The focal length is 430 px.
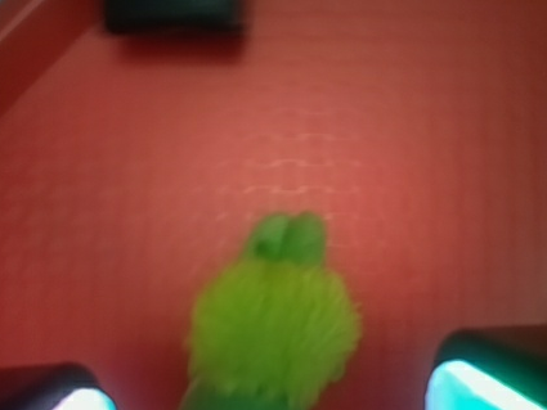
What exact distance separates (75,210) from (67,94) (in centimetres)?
3.7

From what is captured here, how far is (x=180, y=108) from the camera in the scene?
0.448ft

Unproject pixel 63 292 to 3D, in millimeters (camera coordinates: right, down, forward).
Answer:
(-66, 27, 131)

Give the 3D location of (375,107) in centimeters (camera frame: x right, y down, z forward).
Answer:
(3.2, -3.1, 13.6)

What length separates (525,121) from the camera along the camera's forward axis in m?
0.135

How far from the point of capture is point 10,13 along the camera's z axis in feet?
0.417

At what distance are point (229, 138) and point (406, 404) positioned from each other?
0.330ft

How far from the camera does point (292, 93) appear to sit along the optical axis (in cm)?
13.7

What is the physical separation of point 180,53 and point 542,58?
118 mm

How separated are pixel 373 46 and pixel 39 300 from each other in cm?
13.4

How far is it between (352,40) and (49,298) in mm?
126

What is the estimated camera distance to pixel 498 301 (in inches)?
5.11

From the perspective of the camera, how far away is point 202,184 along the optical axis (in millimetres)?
134

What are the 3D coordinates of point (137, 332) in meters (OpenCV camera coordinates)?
(-0.043, 0.040, 0.130)

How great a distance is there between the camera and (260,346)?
10.1 centimetres

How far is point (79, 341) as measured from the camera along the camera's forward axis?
0.129m

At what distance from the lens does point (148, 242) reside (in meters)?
0.132

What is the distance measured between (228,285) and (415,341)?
6.4 centimetres
